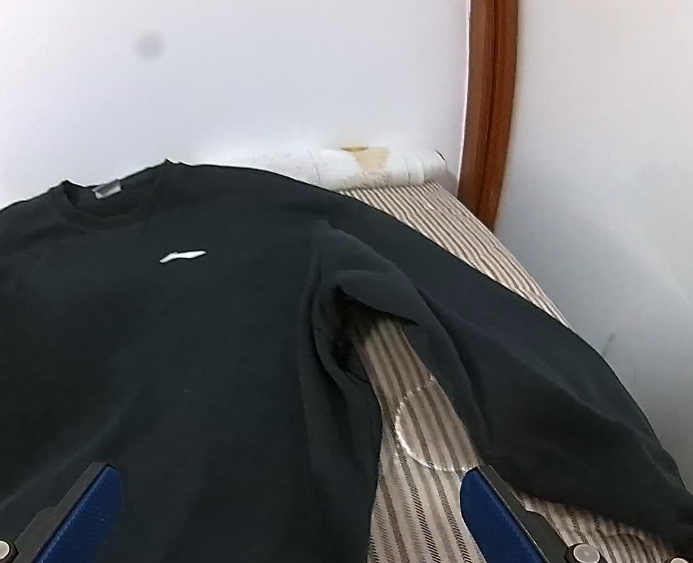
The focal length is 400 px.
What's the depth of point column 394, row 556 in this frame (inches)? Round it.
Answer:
about 7 in
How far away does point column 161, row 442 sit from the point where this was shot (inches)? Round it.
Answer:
about 8 in
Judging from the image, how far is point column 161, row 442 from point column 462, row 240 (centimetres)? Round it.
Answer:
about 39 cm
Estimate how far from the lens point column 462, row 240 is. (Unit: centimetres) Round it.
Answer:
about 47 cm
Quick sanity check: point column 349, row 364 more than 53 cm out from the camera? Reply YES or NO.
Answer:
NO
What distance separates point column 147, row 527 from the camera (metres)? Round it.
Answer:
about 0.17 m
